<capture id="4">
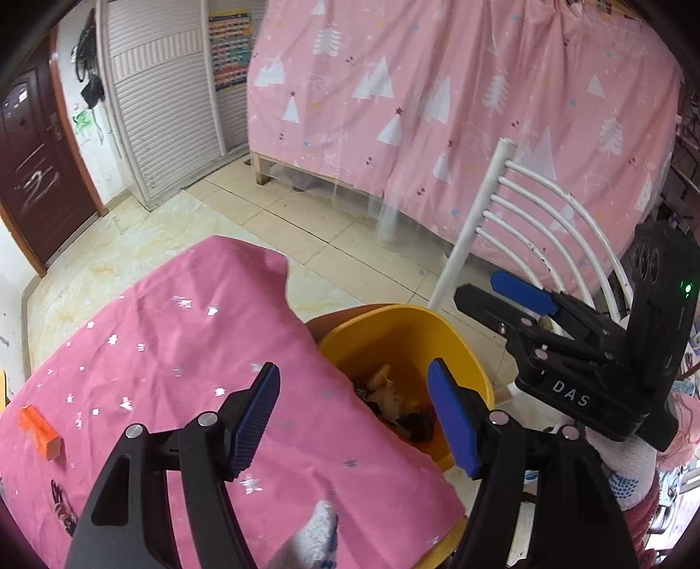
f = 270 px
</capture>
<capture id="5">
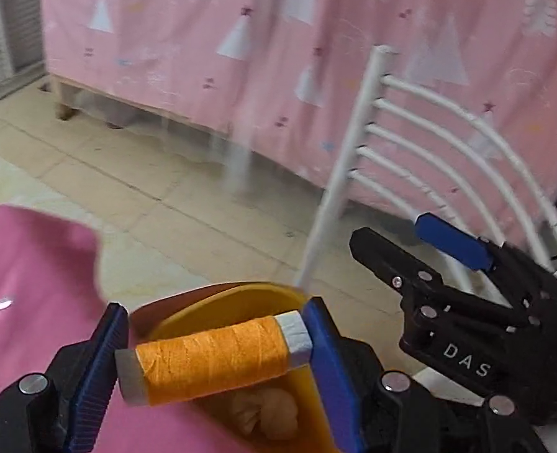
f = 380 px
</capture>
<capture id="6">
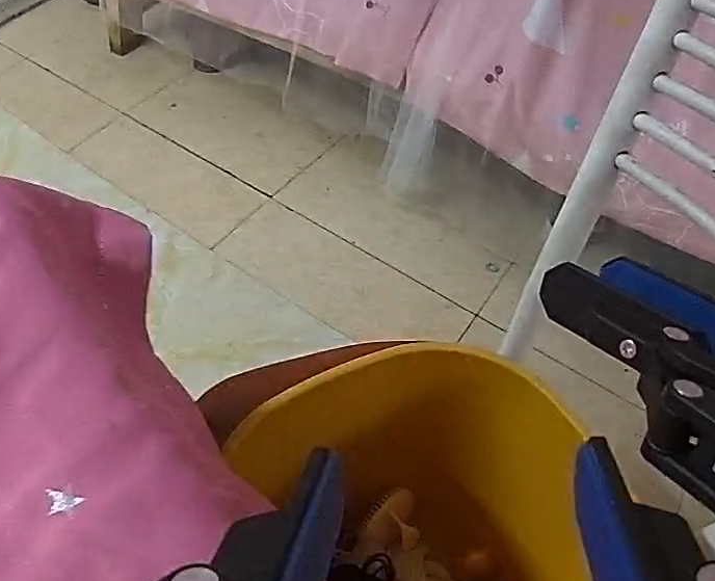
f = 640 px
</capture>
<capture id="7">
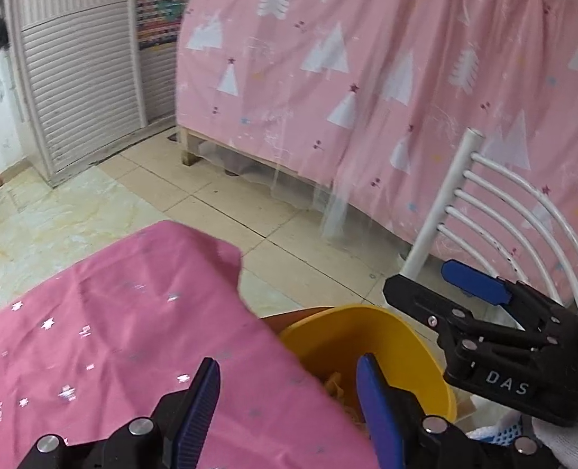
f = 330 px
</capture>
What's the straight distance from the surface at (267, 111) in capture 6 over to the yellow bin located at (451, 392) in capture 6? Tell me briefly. Somewhere around 1.279 meters.
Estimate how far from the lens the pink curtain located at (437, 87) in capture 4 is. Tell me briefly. 0.758 meters, roughly.
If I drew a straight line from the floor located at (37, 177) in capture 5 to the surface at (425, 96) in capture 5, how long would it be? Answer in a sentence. My estimate is 1.453 meters.
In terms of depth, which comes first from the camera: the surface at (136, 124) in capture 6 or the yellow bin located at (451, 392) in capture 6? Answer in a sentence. It's the yellow bin located at (451, 392) in capture 6.
